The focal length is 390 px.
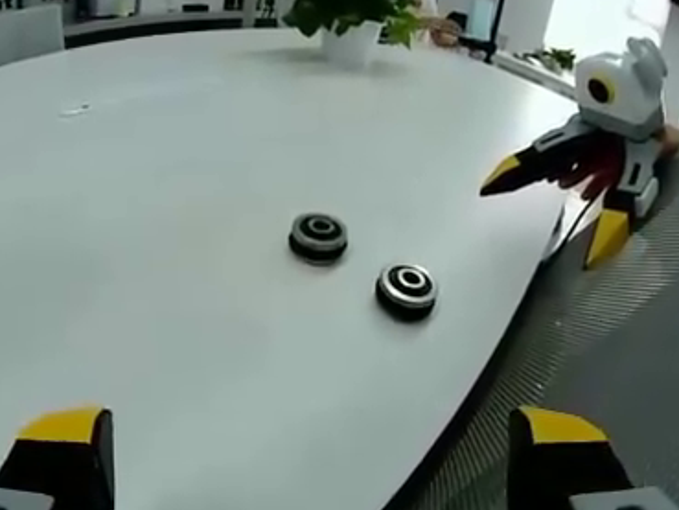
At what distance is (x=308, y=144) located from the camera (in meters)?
0.45

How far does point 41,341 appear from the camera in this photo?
0.586ft

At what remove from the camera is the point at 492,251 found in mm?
342

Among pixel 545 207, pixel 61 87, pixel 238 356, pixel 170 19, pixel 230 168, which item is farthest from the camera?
pixel 170 19

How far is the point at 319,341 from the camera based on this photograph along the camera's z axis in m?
0.23

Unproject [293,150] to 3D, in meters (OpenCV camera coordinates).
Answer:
(-0.052, -0.119, 0.429)

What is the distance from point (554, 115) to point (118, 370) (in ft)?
4.04

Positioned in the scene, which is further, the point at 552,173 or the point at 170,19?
the point at 170,19

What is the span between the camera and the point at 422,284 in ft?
0.85

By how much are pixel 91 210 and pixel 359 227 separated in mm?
233

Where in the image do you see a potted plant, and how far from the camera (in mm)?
[345, 2], 755 mm

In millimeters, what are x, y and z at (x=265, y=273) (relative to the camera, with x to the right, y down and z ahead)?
(-51, 13, 266)

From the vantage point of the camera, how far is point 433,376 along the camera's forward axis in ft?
0.73

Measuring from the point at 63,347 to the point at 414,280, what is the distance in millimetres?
229

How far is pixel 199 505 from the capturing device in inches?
5.49

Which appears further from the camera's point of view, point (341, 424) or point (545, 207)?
point (545, 207)

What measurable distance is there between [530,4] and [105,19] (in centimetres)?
524.0

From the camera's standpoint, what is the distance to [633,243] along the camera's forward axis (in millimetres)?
252
